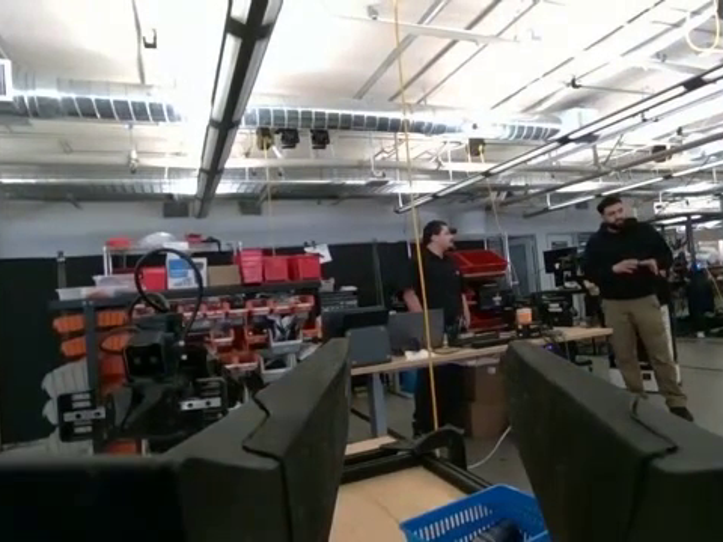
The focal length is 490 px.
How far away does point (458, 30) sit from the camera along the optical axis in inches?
126.22

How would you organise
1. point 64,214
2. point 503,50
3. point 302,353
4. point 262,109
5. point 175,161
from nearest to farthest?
point 302,353 < point 503,50 < point 262,109 < point 175,161 < point 64,214

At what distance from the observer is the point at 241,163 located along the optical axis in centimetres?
476.5

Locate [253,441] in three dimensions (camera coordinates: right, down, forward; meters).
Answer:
(-0.014, 0.022, 0.061)

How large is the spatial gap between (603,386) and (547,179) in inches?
223.18

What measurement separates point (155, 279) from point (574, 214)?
4.681 metres

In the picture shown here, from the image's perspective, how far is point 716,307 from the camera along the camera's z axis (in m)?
5.266

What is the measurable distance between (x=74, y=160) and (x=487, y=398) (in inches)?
155.53

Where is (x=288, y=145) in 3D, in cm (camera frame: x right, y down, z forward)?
(-70.1, -121.1, 472.5)

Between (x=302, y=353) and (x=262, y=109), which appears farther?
(x=262, y=109)

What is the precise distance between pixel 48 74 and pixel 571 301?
4.177 meters

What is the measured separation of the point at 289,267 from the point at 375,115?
216.1 centimetres

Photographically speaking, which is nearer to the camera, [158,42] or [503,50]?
[158,42]

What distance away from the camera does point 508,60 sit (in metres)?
3.728

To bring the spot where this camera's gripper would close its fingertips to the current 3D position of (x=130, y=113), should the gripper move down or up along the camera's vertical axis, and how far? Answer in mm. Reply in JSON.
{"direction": "up", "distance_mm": 1193}

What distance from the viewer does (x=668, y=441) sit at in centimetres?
6.0

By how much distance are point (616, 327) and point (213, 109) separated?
2.980 metres

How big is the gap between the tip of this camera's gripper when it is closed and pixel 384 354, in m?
2.411

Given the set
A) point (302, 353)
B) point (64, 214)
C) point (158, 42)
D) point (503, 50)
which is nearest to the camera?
point (302, 353)

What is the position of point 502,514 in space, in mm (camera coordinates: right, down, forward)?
(165, 284, 558)

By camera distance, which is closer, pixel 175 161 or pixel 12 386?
pixel 12 386

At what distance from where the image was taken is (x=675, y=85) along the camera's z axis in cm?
364.4

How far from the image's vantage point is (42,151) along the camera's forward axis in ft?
13.673

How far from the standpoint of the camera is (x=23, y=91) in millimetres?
3475

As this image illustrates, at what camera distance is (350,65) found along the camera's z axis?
371.6cm

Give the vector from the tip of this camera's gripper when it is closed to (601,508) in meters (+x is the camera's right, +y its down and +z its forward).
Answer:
(0.020, 0.014, -0.042)

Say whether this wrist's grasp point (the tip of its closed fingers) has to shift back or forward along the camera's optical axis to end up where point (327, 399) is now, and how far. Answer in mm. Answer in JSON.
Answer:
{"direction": "back", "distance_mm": 29}
